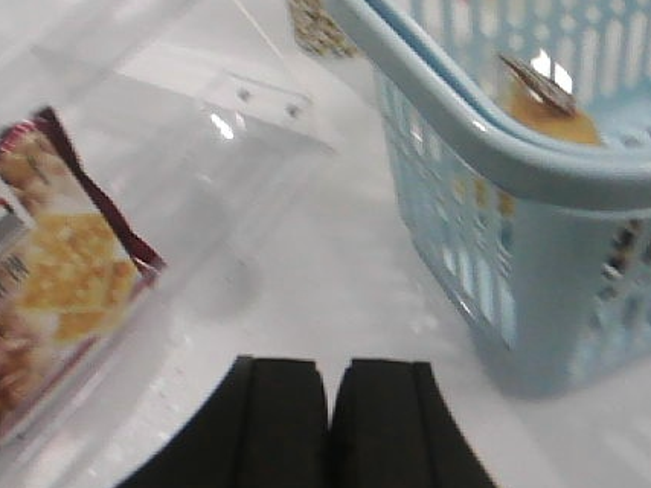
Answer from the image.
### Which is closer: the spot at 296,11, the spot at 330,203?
The spot at 330,203 is nearer.

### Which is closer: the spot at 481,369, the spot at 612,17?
The spot at 481,369 is nearer.

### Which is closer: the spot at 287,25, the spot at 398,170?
The spot at 398,170 is nearer.

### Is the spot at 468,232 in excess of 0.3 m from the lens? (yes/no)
yes

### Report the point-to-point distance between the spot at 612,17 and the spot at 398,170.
It's about 0.177 m.

